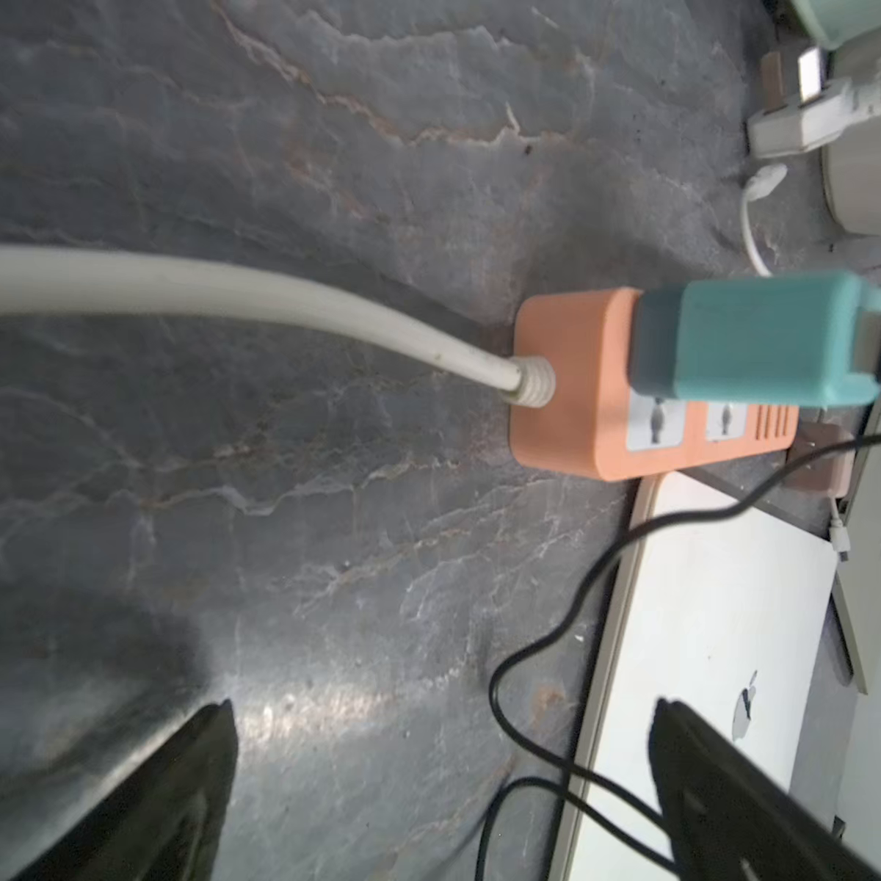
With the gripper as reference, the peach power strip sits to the right.
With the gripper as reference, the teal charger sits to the right.
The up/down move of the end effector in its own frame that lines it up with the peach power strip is 1.3in up.
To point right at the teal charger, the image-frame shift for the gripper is up.
